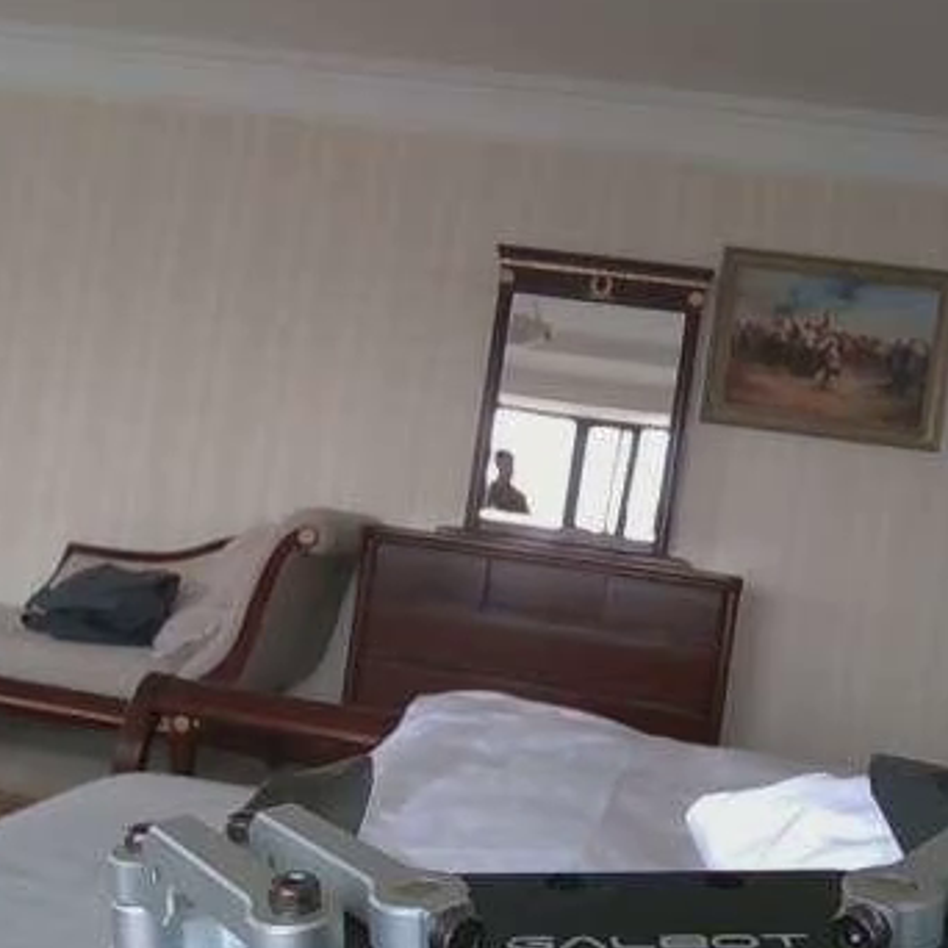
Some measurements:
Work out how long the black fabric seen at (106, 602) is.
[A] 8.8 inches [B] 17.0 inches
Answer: B
